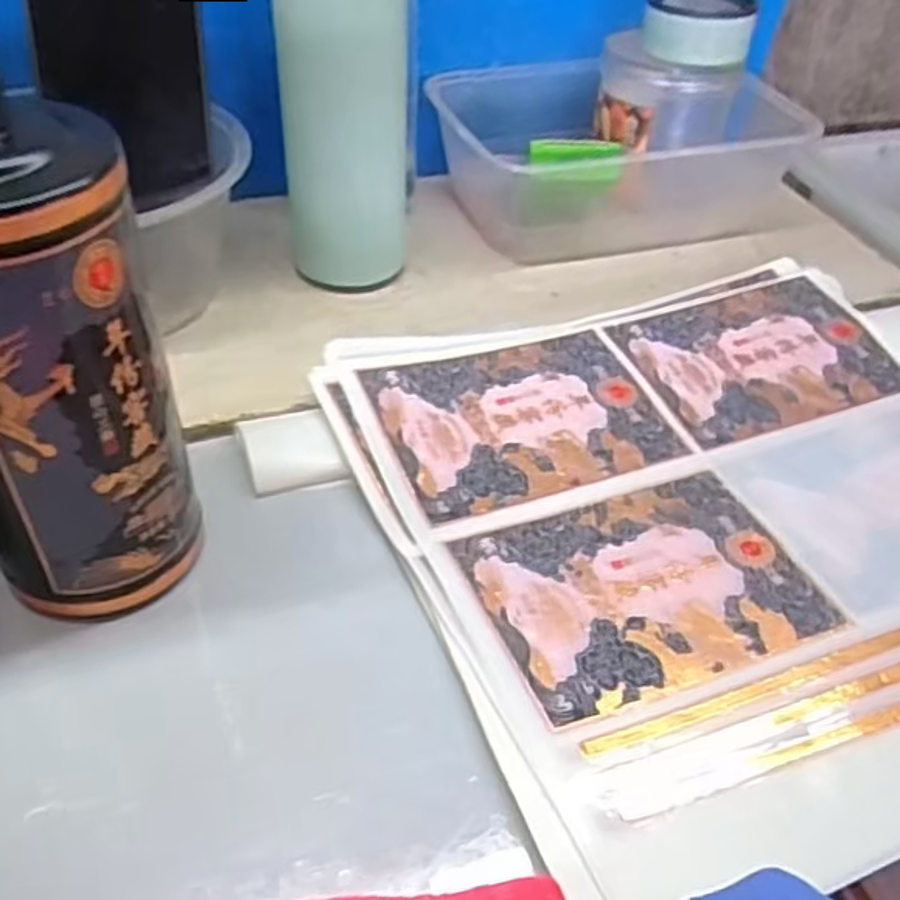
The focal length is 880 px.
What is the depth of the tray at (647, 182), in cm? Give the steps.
Opposite edges: (447, 172), (819, 136)
Physical size ≈ 23.8 cm
Size in pixels = √((819 − 447)² + (172 − 136)²) = 374 px
Distance from the camera = focal length × physical size / size in pixels = 880 × 23.8 / 374 = 56.0 cm
